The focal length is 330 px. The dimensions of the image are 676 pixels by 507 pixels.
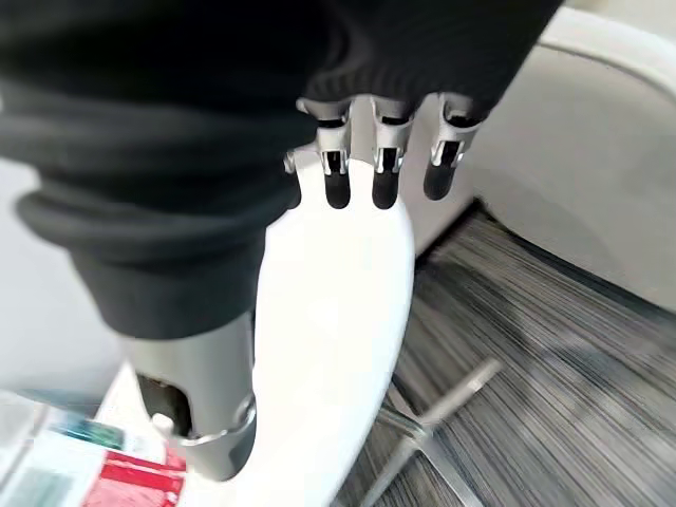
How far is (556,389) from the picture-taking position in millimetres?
621

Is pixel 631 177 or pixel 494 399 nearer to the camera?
pixel 631 177

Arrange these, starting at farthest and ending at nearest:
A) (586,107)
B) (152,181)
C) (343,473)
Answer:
(586,107), (343,473), (152,181)

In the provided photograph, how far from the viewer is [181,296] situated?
54 mm

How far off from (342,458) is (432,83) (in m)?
0.209

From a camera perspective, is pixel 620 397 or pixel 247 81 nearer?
pixel 247 81

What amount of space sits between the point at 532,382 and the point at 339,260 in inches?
22.44

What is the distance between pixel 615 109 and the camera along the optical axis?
24.5cm

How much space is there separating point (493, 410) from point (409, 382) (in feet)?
0.632

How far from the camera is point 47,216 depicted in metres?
0.046

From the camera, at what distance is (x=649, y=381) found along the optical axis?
0.541m

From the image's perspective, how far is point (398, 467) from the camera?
684 mm

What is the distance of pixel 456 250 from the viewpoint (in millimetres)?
934

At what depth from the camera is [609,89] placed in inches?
9.55

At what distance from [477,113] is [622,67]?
0.187m

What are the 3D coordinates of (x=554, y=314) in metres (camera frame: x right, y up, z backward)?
(0.483, -0.098, -0.695)

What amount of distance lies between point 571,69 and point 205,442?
345mm

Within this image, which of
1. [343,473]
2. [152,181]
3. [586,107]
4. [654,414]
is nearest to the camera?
[152,181]

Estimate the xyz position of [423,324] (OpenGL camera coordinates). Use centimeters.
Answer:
(26.4, -15.0, -86.9)

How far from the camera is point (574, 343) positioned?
2.110 ft

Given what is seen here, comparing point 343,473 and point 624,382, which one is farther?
point 624,382

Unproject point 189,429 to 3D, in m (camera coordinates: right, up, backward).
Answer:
(-0.027, -0.033, -0.068)

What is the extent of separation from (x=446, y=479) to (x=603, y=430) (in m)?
0.284
